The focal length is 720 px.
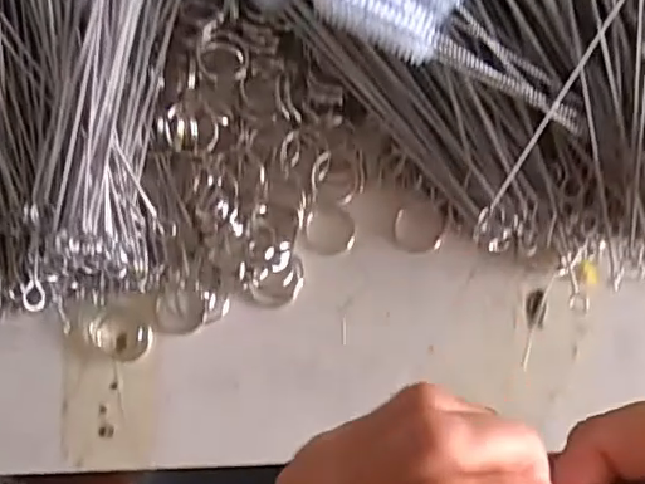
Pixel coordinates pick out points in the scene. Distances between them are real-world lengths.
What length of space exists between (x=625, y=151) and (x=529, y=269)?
7.0cm

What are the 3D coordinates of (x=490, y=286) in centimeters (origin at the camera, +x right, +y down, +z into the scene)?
(8.0, 2.1, 34.2)

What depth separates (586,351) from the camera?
0.334 m

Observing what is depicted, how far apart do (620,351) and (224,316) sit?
18.7cm

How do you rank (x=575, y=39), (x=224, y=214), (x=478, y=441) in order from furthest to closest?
(x=224, y=214) > (x=575, y=39) > (x=478, y=441)

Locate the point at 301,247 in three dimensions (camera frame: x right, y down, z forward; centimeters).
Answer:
(-1.0, 0.3, 34.5)

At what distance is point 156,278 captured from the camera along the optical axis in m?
0.338

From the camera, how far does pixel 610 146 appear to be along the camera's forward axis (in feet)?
1.001

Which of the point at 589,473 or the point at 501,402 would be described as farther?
the point at 501,402

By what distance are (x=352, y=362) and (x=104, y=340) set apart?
0.117 metres

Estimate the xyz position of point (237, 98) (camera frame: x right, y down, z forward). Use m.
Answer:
(-0.041, -0.068, 0.352)

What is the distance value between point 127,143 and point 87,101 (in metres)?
0.025

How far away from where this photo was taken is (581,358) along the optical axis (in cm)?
33.4

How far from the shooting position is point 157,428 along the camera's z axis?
1.091 ft

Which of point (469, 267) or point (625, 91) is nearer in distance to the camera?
point (625, 91)

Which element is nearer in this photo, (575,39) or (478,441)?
(478,441)

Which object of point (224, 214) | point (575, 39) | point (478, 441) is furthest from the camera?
point (224, 214)

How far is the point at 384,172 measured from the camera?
1.141ft

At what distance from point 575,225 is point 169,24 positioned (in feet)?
0.683

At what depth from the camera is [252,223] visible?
338 mm

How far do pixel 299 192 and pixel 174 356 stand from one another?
98mm

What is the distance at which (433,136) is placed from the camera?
12.88 inches

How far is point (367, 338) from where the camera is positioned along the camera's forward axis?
338 mm
